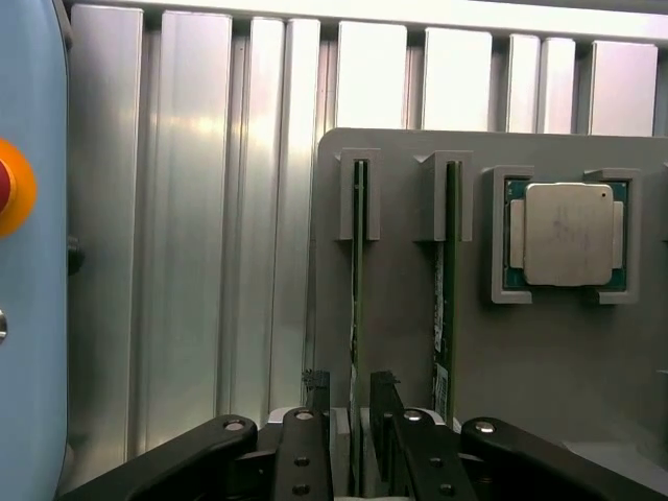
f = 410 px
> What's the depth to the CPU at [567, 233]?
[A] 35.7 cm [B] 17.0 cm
B
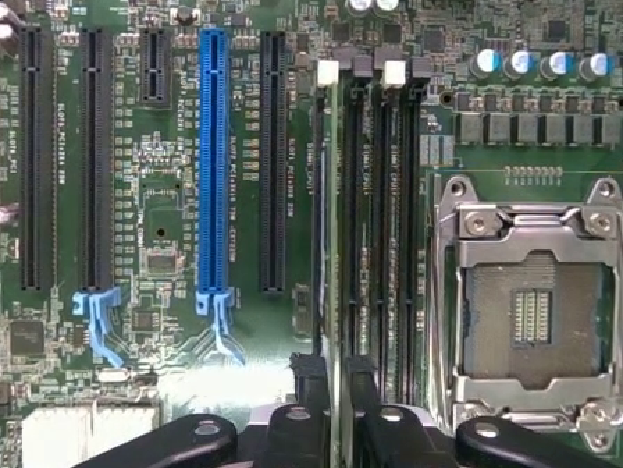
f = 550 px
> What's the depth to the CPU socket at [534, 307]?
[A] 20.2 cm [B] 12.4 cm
A
